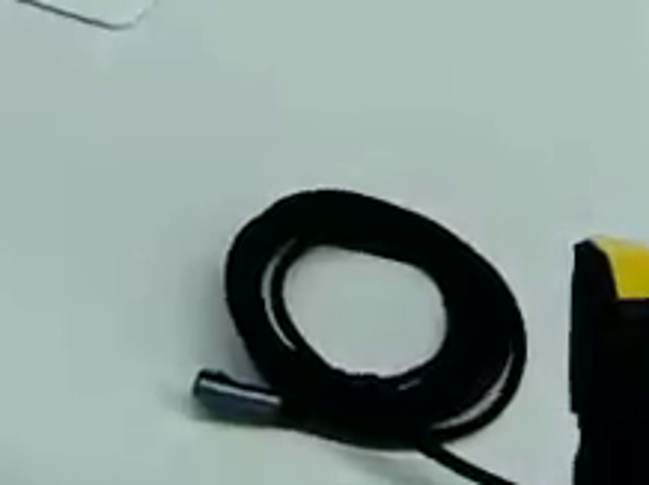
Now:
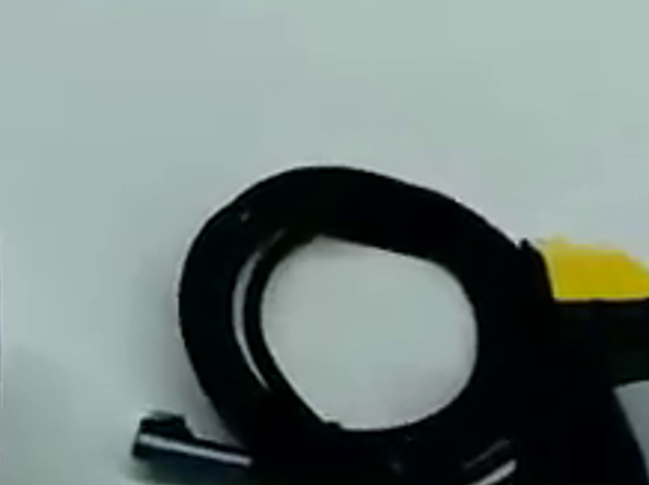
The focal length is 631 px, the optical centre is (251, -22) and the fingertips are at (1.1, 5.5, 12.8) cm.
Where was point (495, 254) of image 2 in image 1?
[464, 258]
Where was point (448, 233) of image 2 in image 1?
[428, 245]
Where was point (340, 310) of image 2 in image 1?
[344, 298]
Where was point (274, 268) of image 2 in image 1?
[290, 266]
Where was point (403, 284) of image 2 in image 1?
[391, 281]
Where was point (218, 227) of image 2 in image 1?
[249, 234]
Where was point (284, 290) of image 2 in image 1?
[299, 282]
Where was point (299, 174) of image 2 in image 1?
[310, 194]
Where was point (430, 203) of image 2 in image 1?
[415, 222]
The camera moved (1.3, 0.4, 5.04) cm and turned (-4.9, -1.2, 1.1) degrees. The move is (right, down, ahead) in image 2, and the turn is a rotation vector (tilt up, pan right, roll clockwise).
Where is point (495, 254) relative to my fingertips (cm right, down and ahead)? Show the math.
In image 1: (464, 258)
Lens distortion: too large to triangulate
Depth by eye ≈ 14.6 cm
Right of the camera ≈ 6.4 cm
Down from the camera ≈ 7.3 cm
From the fingertips = (right, down, depth) - fingertips = (6.4, 7.3, 14.6) - (1.1, 5.5, 12.8) = (5.3, 1.8, 1.8) cm
Between the fingers? no
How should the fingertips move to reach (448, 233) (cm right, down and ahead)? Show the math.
In image 1: (428, 245)
Lens distortion: too large to triangulate
Depth by eye ≈ 15.4 cm
Right of the camera ≈ 5.3 cm
Down from the camera ≈ 6.9 cm
From the fingertips = (right, down, depth) - fingertips = (5.3, 6.9, 15.4) - (1.1, 5.5, 12.8) = (4.2, 1.4, 2.6) cm
Between the fingers? no
